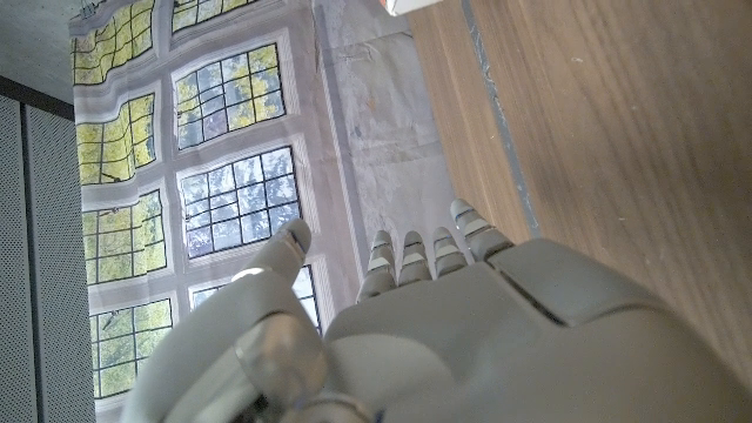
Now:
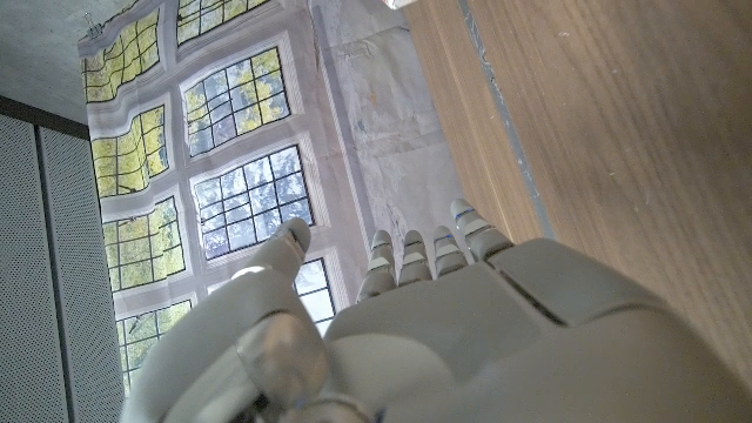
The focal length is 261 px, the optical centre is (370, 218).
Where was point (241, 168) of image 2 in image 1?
[230, 166]
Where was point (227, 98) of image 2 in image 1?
[220, 91]
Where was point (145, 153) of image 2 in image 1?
[132, 142]
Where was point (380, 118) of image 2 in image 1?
[377, 125]
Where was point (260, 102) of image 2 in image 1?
[254, 99]
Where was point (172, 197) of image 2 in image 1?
[157, 191]
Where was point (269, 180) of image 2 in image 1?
[259, 180]
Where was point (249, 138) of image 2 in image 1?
[241, 134]
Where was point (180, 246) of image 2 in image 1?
[163, 241]
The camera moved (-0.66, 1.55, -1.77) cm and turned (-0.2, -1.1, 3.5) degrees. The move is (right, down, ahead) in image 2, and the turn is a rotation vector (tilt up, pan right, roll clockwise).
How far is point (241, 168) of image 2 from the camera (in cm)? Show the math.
Same point in image 1: (230, 166)
Lens distortion: small
With the camera's turn undone = (230, 166) rotated by (0.2, 1.1, -3.5) degrees = (233, 174)
Disparity in x = 233 − 241 = -8 px, too small to triangulate
Depth by eye ≈ 58.8 cm
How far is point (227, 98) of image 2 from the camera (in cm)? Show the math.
Same point in image 1: (220, 91)
Lens distortion: small, but non-square pixels can throw off triangulation
Depth by eye ≈ 61.6 cm
